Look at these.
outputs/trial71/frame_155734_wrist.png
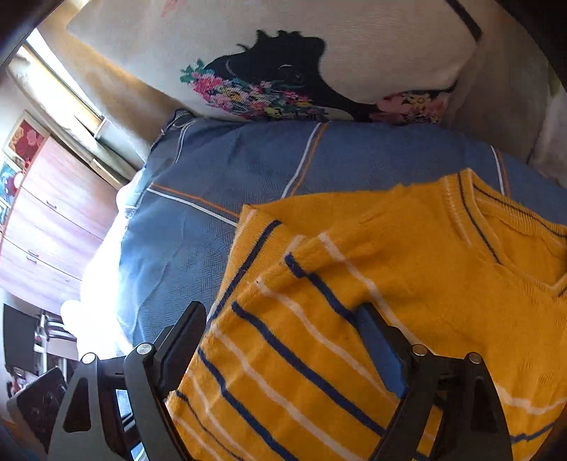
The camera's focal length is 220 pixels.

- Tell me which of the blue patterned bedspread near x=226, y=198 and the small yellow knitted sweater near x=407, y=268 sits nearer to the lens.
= small yellow knitted sweater
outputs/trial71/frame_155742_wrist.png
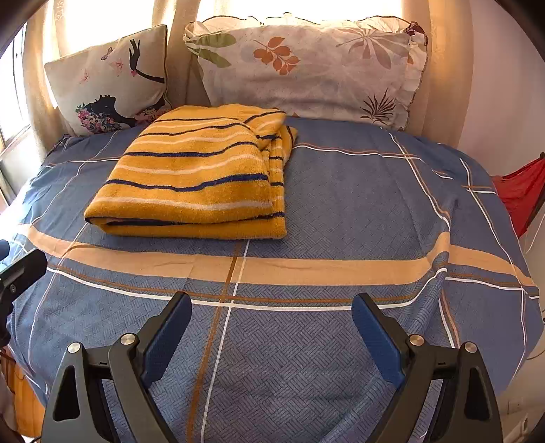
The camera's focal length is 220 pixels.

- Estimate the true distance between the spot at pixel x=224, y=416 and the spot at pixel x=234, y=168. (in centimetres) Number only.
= 18.5
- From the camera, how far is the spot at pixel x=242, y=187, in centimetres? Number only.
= 16.9
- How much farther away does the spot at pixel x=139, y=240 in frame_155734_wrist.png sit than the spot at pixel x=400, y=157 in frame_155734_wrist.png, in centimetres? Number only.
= 11.2
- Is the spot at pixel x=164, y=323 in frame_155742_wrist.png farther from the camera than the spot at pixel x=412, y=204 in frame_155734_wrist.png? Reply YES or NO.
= NO
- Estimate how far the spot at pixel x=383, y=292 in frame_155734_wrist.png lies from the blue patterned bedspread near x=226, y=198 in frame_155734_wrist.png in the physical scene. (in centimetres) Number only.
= 16.3
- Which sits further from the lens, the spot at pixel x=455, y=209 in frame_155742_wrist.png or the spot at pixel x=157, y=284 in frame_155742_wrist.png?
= spot at pixel x=455, y=209 in frame_155742_wrist.png
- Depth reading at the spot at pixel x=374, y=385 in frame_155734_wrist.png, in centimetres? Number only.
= 8.9
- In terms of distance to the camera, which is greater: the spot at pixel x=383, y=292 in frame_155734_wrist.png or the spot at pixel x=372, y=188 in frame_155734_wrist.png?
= spot at pixel x=372, y=188 in frame_155734_wrist.png
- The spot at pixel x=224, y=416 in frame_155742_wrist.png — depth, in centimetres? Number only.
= 9.3
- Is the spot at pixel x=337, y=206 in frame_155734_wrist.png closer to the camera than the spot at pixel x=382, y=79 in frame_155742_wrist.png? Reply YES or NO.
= YES
